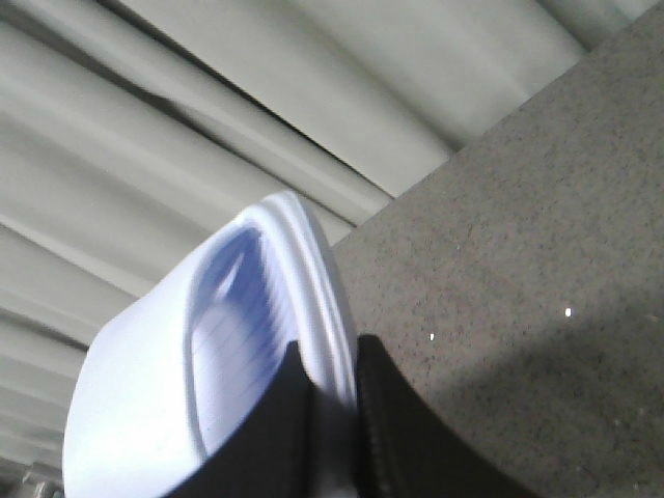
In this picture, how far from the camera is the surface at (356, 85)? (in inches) 21.6 in.
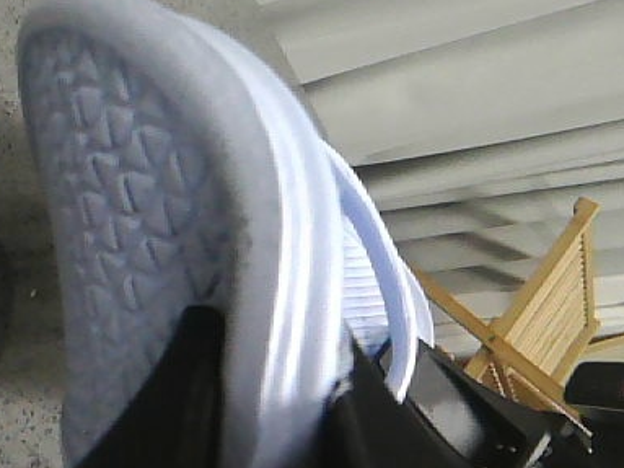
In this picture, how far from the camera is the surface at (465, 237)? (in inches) 46.7 in.
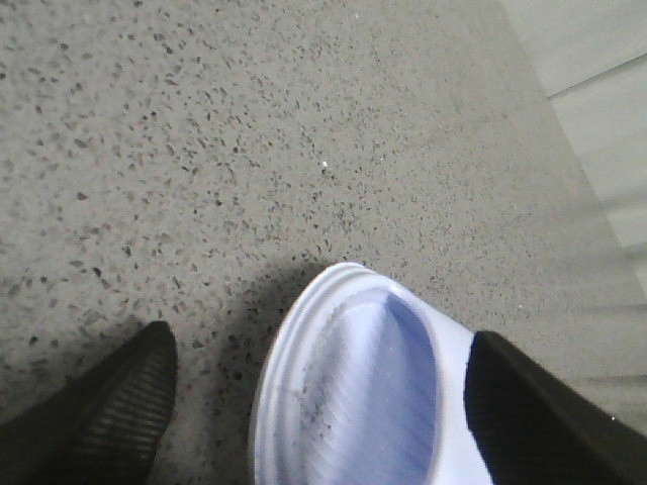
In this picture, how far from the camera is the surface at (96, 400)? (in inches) 3.1 in.
